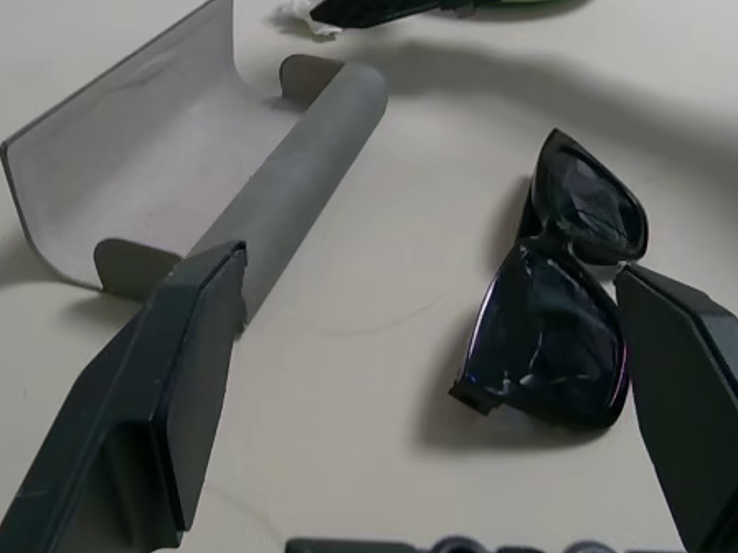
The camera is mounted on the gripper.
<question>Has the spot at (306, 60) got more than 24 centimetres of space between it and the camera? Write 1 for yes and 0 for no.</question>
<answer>1</answer>
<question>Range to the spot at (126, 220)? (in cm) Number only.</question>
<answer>26.3</answer>
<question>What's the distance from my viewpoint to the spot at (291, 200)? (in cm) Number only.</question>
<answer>24.4</answer>
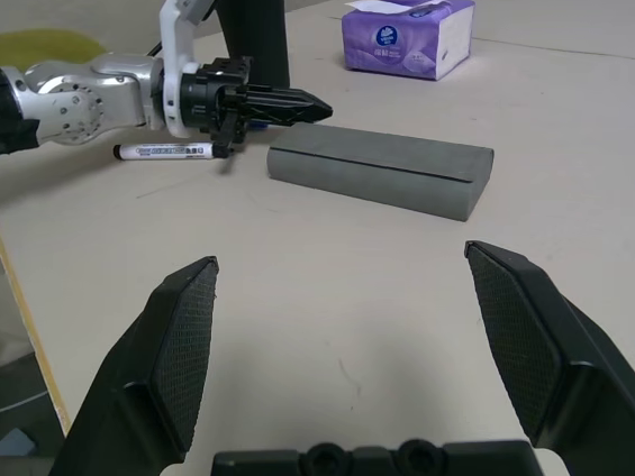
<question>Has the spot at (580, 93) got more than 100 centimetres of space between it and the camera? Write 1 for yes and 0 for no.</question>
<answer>0</answer>
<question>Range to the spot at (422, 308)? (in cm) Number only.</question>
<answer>23.6</answer>
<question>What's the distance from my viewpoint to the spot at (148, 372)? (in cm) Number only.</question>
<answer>8.0</answer>
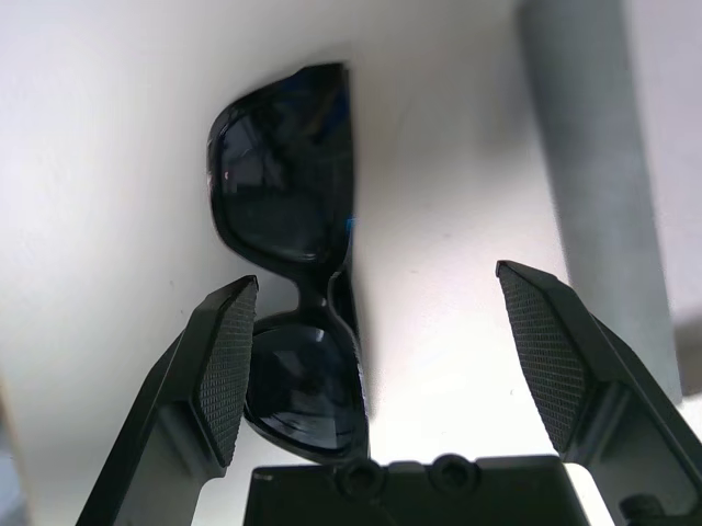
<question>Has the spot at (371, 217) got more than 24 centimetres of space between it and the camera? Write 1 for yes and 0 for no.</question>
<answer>0</answer>
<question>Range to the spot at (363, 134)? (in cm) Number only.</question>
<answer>13.8</answer>
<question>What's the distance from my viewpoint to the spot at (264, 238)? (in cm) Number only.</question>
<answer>13.3</answer>
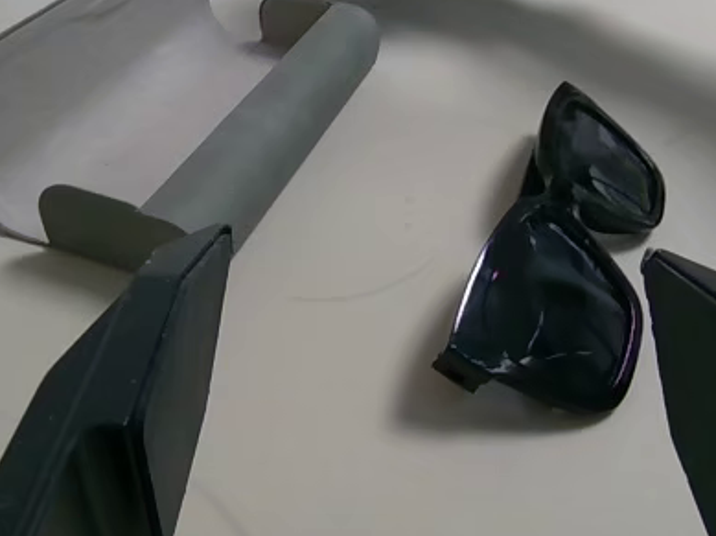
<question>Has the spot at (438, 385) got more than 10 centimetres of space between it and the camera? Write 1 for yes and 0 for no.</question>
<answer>1</answer>
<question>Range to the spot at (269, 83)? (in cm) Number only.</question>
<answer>26.1</answer>
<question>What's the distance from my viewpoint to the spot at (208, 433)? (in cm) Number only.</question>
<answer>18.9</answer>
